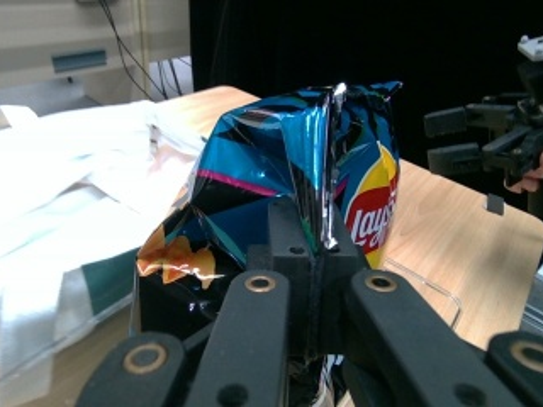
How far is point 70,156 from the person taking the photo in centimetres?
37.0

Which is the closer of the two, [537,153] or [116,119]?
[537,153]

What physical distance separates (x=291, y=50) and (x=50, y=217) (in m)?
1.357

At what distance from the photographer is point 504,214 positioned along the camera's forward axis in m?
0.490

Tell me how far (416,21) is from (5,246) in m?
1.238

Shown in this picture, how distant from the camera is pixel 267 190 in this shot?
0.123 metres

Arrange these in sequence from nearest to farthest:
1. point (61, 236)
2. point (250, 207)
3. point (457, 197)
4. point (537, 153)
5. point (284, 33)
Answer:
point (250, 207)
point (537, 153)
point (61, 236)
point (457, 197)
point (284, 33)

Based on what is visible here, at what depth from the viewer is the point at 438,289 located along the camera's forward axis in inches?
14.48

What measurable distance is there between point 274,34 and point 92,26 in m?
0.710

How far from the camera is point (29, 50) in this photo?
1.254 metres

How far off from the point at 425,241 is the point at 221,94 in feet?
1.548

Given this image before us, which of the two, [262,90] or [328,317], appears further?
[262,90]

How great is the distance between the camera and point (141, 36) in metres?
1.533

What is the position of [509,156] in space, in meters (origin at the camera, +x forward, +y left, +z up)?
(0.296, -0.189, 0.037)

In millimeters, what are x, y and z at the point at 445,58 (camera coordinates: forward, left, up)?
(1137, -533, 445)

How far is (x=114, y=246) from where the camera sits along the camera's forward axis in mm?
343

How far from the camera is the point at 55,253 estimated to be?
1.073 feet

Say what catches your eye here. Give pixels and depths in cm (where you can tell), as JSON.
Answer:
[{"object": "tote bag", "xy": [29, 189], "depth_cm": 34.7}, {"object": "crisp bag", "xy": [301, 178]}]
